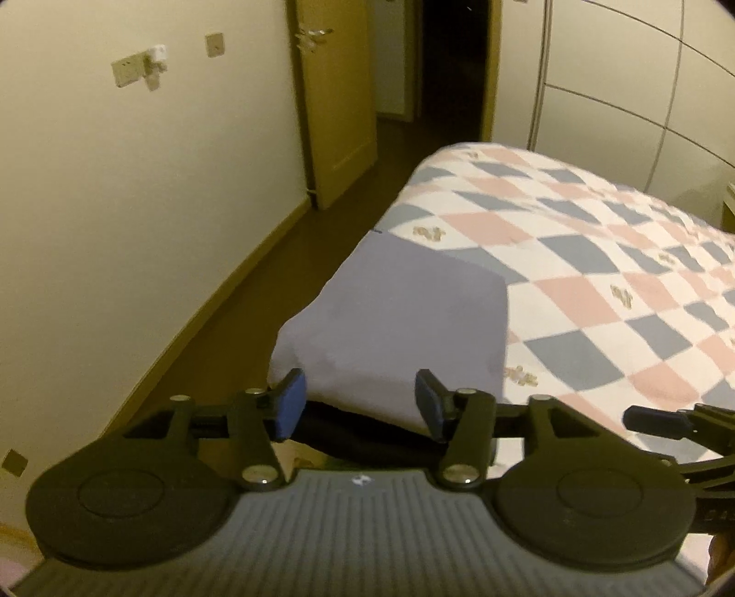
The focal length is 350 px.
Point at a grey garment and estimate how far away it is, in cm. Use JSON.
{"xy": [404, 307], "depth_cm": 32.6}
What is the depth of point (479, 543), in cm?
4.2
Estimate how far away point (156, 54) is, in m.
0.696
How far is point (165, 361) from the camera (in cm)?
116.0
